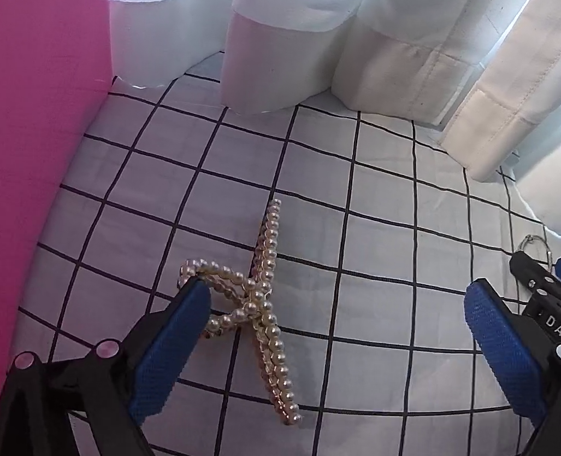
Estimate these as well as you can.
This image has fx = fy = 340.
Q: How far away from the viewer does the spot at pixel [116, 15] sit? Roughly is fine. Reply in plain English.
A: The spot at pixel [116, 15] is at a depth of 16 centimetres.
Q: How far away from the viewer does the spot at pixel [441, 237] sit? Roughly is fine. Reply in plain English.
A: The spot at pixel [441, 237] is at a depth of 21 centimetres.
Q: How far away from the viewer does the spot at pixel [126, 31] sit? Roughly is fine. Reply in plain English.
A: The spot at pixel [126, 31] is at a depth of 18 centimetres.
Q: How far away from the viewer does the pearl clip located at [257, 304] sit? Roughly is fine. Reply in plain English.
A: The pearl clip located at [257, 304] is at a depth of 16 centimetres.
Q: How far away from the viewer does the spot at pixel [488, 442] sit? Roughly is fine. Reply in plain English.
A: The spot at pixel [488, 442] is at a depth of 15 centimetres.
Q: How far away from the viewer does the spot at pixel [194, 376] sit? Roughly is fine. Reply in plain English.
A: The spot at pixel [194, 376] is at a depth of 15 centimetres.
